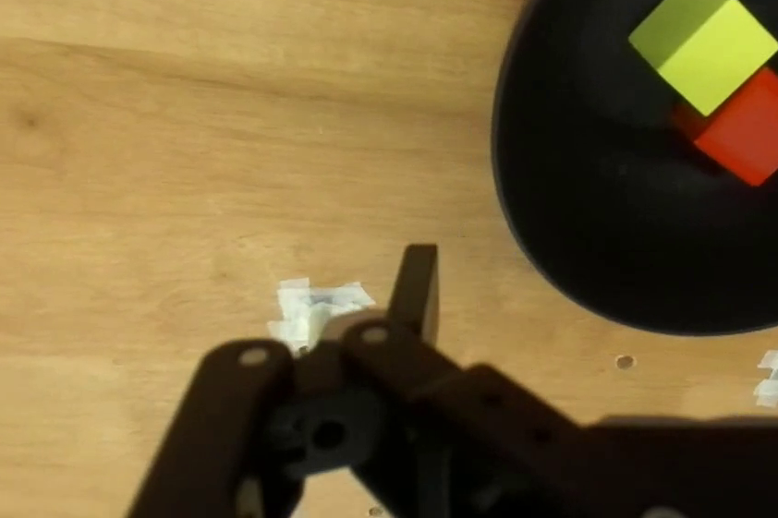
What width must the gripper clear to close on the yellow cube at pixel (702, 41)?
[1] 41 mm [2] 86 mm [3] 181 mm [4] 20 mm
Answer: [1] 41 mm
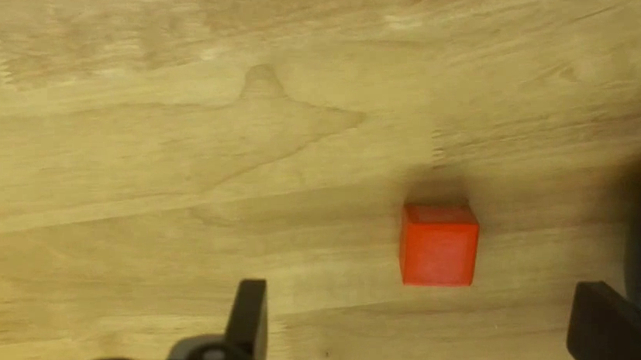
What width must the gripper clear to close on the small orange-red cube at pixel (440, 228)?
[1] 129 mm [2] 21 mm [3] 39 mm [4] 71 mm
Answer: [3] 39 mm
